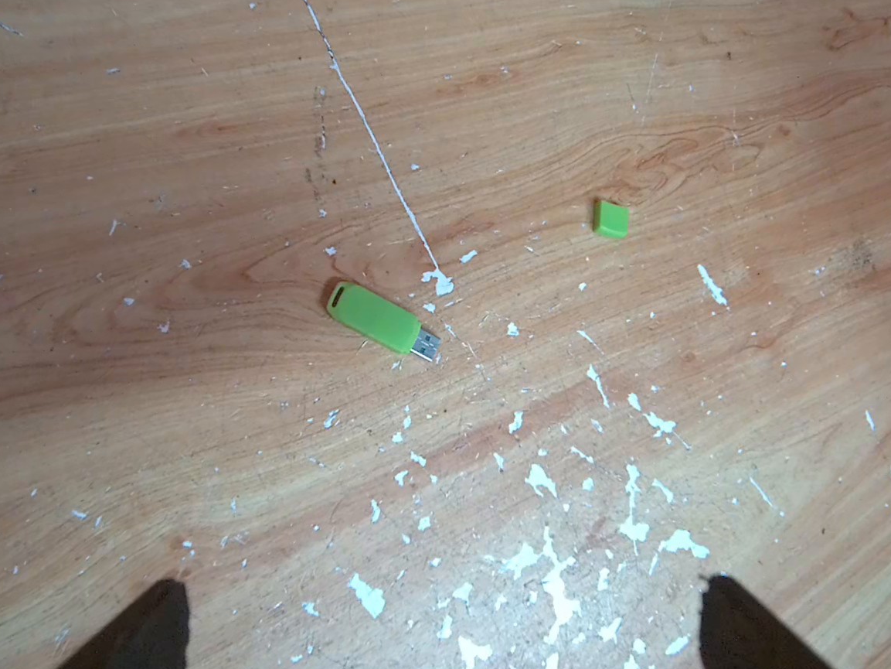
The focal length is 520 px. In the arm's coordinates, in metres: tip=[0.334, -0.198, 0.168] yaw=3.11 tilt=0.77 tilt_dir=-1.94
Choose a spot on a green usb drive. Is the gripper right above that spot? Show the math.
Green usb drive: at (355, 308)
Going straight down, the gripper lands at: (343, 513)
Offset right in the image ~ 0.001 m
Offset up in the image ~ 0.085 m
Image right, in the arm's axes = (cos(yaw), sin(yaw)) = (cos(3.11), sin(3.11)) = (-1.000, 0.032)
Image up, in the arm's axes = (-sin(yaw), cos(yaw)) = (-0.032, -1.000)
Move = offset right * image right + offset up * image up = 0.001 * (-1.000, 0.032) + 0.085 * (-0.032, -1.000) = (-0.004, -0.085) m
Target = tip + move = (0.334, -0.198) + (-0.004, -0.085) = (0.330, -0.283) m
Length of the move = sqrt((-0.004)**2 + (-0.085)**2) = 0.085 m
Lined up (within 0.02 m)? 0.085 >= 0.02, so no
